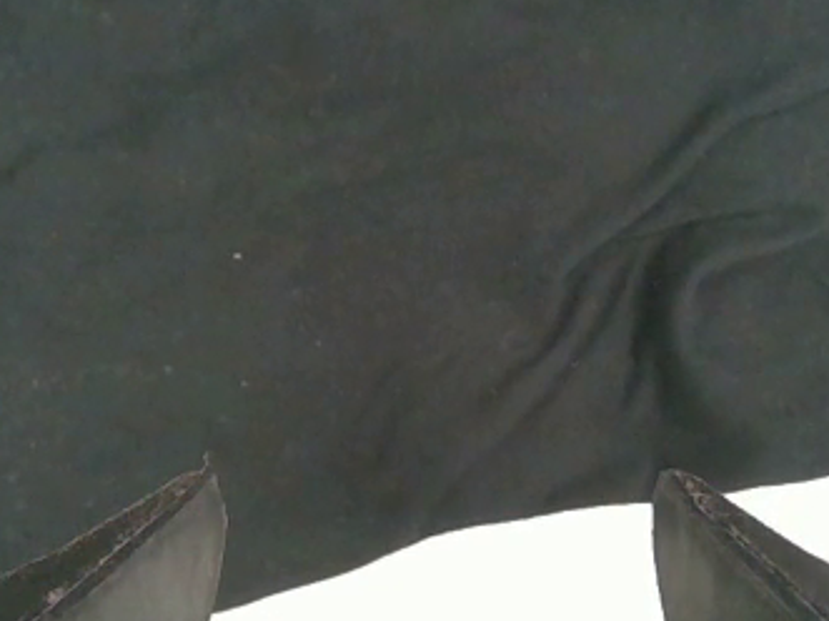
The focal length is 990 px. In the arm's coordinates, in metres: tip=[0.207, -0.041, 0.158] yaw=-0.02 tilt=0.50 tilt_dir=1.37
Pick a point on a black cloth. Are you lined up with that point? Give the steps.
Black cloth: pixel (447, 143)
Where the gripper would land: (396, 259)
Gap right in the picture ≈ 0.013 m
Gap up in the picture ≈ 0.031 m
Picture right, in the arm's axes = (cos(yaw), sin(yaw)) = (cos(-0.02), sin(-0.02)) = (1.000, -0.020)
Picture up, in the arm's axes = (-sin(yaw), cos(yaw)) = (0.020, 1.000)
Move = gap right * picture right + gap up * picture up = 0.013 * (1.000, -0.020) + 0.031 * (0.020, 1.000) = (0.014, 0.031) m
Target = tip + move = (0.207, -0.041) + (0.014, 0.031) = (0.221, -0.010) m
Length of the move = sqrt(0.014^2 + 0.031^2) = 0.034 m
Lined up (within 0.02 m)? 0.034 >= 0.02, so no
